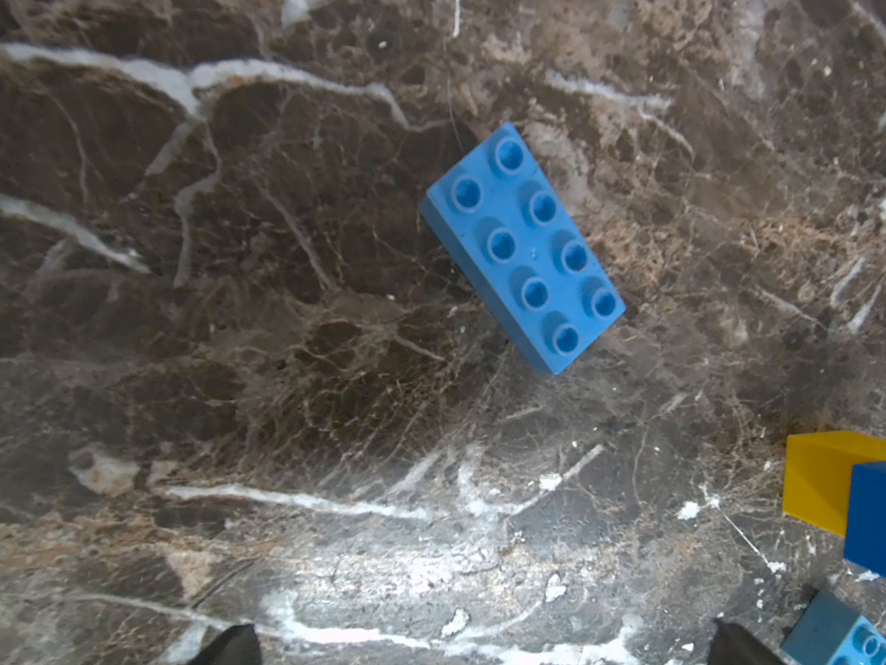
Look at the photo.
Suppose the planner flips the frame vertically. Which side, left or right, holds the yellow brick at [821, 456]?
right
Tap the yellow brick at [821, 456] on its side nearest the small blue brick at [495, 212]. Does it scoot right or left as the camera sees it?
right
